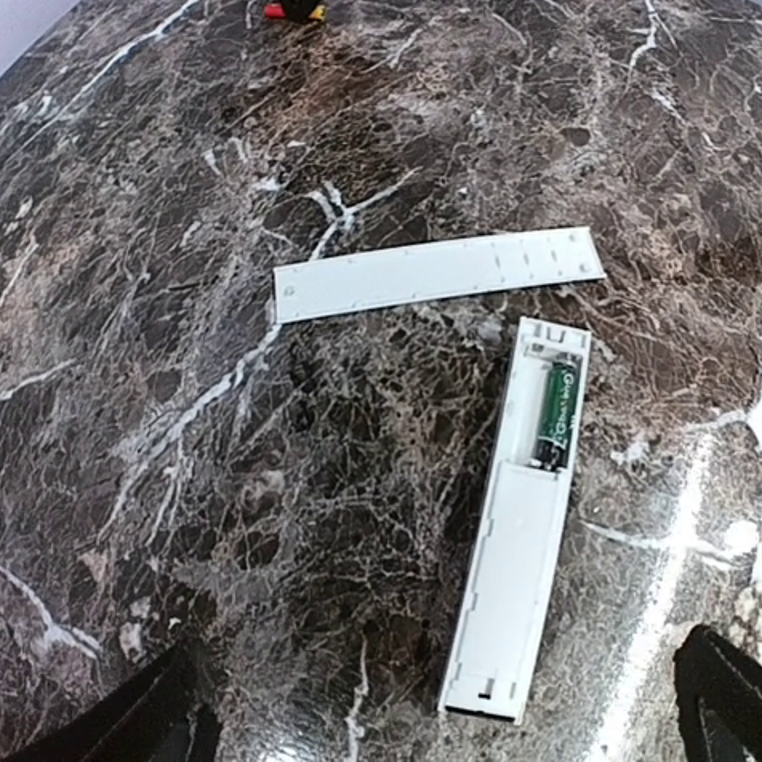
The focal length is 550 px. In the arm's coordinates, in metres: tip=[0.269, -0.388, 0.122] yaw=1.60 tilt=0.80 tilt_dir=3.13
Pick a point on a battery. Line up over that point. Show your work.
Battery: at (564, 378)
Where the gripper would land: (433, 630)
Offset right in the picture: about 0.050 m
Offset up in the picture: about 0.092 m
Picture right, in the arm's axes = (cos(yaw), sin(yaw)) = (cos(1.60), sin(1.60)) = (-0.029, 1.000)
Picture up, in the arm's axes = (-sin(yaw), cos(yaw)) = (-1.000, -0.029)
Move = offset right * picture right + offset up * picture up = 0.050 * (-0.029, 1.000) + 0.092 * (-1.000, -0.029) = (-0.093, 0.047) m
Target = tip + move = (0.269, -0.388) + (-0.093, 0.047) = (0.176, -0.341) m
Distance to move = sqrt((-0.093)^2 + 0.047^2) = 0.104 m
Already lined up (within 0.02 m)? 0.104 >= 0.02, so no
